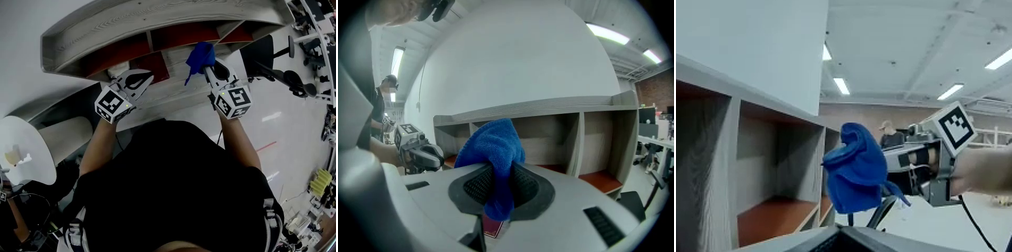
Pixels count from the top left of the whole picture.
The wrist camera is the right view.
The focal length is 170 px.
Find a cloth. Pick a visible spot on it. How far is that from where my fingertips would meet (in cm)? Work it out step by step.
Where the fingertips would meet: at (849, 222), depth ≈ 11.0 cm
Cloth: at (854, 172), depth ≈ 23.8 cm
Forward = object depth - fingertip depth = 23.8 - 11.0 = 12.8 cm
Right of the fingertips ≈ 1.6 cm
Down from the fingertips ≈ -1.4 cm
Distance = √(forward² + right² + down²) = √(12.8² + 1.6² + (-1.4)²) = 13.0 cm
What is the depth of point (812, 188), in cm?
44.5
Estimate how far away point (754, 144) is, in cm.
36.6
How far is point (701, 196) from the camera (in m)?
0.143
